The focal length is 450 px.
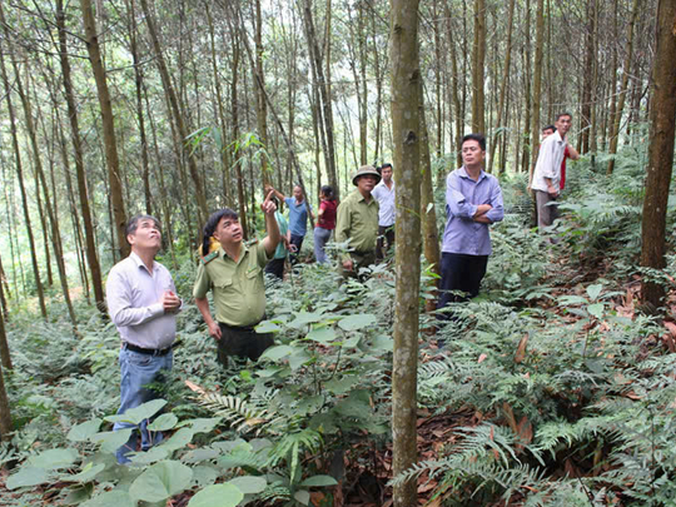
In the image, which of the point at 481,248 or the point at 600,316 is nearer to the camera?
the point at 600,316

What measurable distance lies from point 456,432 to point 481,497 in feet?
1.50

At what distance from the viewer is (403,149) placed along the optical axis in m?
1.66

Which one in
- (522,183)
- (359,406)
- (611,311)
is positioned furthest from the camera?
(522,183)

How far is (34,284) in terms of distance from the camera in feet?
63.5

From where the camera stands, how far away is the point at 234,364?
3414 mm

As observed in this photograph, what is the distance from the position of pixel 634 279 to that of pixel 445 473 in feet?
10.1

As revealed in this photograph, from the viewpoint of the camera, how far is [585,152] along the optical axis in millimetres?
10149

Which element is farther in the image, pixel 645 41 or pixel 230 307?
pixel 645 41

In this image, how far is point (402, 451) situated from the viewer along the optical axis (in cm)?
185

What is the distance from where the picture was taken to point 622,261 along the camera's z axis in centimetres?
452

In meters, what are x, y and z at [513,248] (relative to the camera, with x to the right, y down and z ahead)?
(2.01, -0.06, 5.09)

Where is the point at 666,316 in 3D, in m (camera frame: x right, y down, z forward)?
(2.35, 0.45, 3.16)

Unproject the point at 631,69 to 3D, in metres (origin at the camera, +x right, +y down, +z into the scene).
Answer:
(4.63, -2.90, 6.97)

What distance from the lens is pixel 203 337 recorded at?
14.9ft

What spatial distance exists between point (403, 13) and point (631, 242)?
423cm

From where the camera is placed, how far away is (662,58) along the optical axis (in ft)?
9.07

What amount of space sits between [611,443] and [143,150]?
8699mm

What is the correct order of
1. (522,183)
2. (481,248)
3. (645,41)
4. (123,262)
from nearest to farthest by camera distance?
(123,262)
(481,248)
(645,41)
(522,183)

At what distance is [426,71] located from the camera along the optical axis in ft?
46.3

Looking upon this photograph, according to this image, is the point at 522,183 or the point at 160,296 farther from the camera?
the point at 522,183

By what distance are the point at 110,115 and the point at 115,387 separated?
9.16 feet

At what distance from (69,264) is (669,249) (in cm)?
2902
